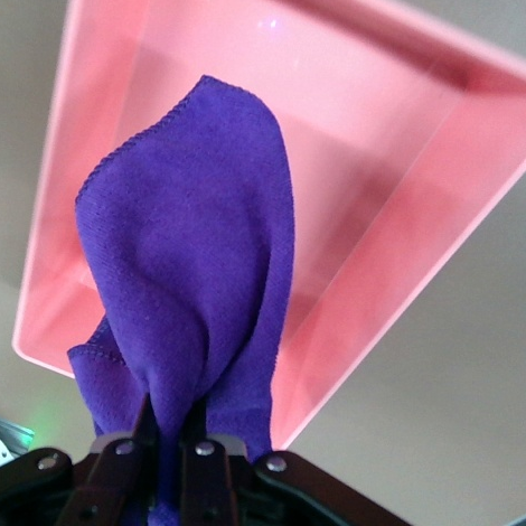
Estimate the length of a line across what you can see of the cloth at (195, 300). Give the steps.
Physical size ≈ 6.6 cm
Edge pixels: (101, 296), (287, 304)
Apparent size = √((287 − 101)² + (304 − 296)²) = 186 px
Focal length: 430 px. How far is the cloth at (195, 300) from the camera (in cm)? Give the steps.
Distance = focal length × physical size ÷ apparent size = 430 × 6.6 ÷ 186 = 15.3 cm
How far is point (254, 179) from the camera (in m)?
0.148
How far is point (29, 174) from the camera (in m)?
0.378
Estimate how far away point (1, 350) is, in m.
0.508
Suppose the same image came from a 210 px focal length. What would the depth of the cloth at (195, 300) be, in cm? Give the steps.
Distance = focal length × physical size ÷ apparent size = 210 × 6.6 ÷ 186 = 7.5 cm
